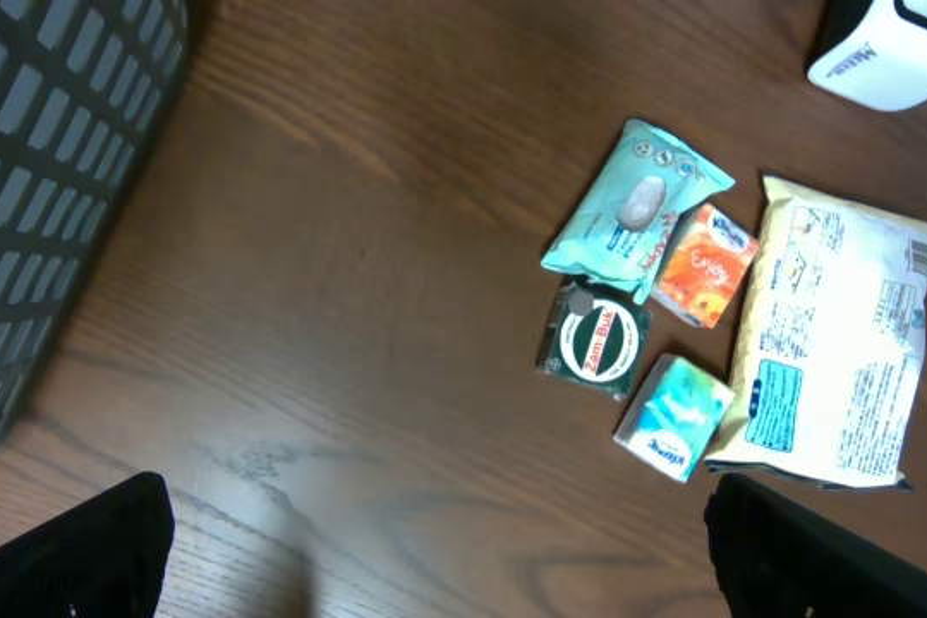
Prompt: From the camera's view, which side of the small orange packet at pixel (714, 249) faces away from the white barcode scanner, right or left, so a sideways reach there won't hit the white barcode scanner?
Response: left

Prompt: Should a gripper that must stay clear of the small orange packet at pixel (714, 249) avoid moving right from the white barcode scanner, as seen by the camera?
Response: no

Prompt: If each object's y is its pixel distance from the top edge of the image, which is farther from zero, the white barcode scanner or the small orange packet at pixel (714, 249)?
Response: the small orange packet

